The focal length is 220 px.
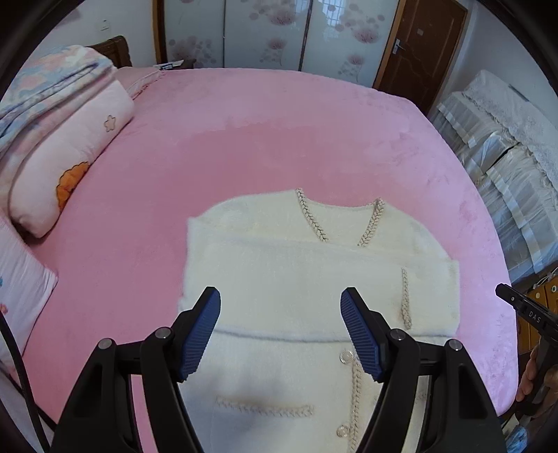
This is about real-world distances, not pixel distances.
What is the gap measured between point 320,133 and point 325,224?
37.3 centimetres

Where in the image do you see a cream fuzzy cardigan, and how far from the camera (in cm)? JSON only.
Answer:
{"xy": [314, 278], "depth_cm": 36.5}

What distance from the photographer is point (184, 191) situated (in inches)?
17.81

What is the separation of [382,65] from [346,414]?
7.423ft

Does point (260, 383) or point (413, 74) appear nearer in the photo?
point (260, 383)

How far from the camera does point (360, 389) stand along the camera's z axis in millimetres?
270

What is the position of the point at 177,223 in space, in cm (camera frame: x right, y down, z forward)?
(-20.4, -2.4, 40.3)

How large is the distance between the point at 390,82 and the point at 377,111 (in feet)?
6.19

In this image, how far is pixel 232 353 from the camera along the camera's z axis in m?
0.29

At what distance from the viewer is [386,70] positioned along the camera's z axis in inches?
68.75

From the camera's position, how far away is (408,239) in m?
0.43

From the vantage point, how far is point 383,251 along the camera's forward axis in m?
0.41

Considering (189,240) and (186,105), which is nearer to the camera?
(189,240)

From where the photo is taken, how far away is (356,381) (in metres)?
0.28

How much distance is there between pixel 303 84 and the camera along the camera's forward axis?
0.90 m

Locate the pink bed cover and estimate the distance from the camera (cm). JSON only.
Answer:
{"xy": [279, 139], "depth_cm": 59.0}

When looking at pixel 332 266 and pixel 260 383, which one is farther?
pixel 332 266

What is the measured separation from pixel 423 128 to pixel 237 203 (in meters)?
1.05

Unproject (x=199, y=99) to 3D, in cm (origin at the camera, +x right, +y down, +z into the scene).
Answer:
(-33.5, -58.2, 73.7)
